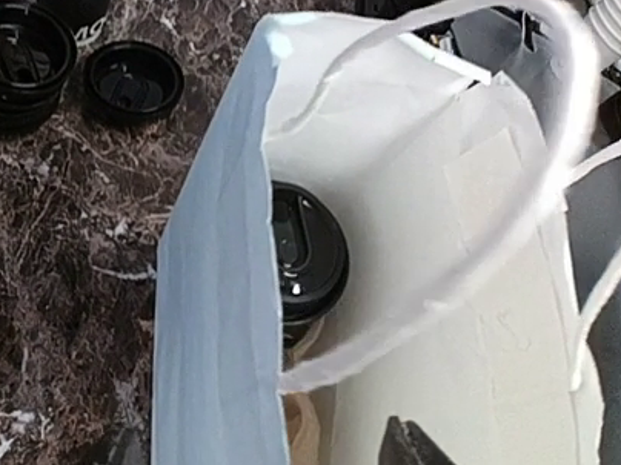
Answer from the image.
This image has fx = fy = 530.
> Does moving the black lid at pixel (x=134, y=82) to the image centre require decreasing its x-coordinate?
no
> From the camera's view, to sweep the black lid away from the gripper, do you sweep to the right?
no
